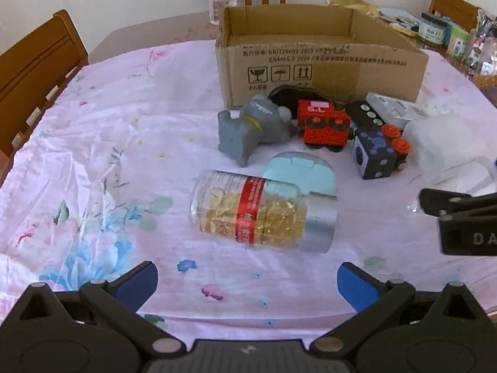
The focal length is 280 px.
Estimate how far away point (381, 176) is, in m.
0.229
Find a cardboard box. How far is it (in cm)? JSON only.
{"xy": [340, 52], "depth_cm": 24.7}
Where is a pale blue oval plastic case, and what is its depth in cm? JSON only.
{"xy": [311, 173], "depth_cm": 20.9}
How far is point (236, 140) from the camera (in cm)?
22.8
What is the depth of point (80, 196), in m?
0.227
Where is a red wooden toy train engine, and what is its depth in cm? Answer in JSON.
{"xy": [326, 126], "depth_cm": 23.7}
